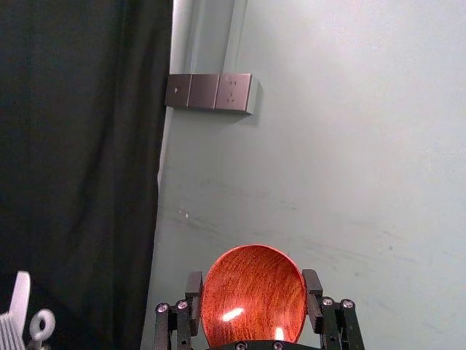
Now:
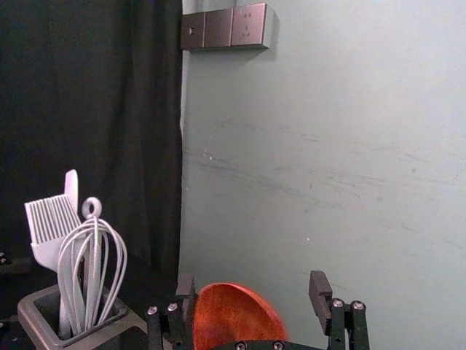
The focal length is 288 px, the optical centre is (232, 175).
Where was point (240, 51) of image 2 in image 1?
[224, 113]
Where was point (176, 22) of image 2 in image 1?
[162, 80]
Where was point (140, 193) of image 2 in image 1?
[109, 248]
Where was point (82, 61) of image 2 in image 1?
[61, 112]
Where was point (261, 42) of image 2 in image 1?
[244, 109]
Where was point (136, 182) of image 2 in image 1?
[105, 236]
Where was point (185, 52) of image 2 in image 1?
[169, 108]
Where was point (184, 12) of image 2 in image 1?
[171, 72]
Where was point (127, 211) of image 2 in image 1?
[92, 267]
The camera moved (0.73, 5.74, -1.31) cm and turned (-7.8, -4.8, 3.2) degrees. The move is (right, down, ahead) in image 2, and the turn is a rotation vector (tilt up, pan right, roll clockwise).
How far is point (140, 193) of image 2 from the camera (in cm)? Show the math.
Match in image 1: (109, 248)
Lens distortion: small
Corrected for the turn = (109, 248) rotated by (7.8, 4.8, -3.2) degrees = (142, 212)
Shift in y = 212 - 193 = 19 px
Pixels from centre = 212 - 175 = 37 px
Depth = (focal length * move down - pixels from centre * move ahead) / shift = (288 * 5.74 - 37 * (-1.31)) / 19 = (1653.12 - (-48.47)) / 19 = 1701.59 / 19 = 89.6 cm
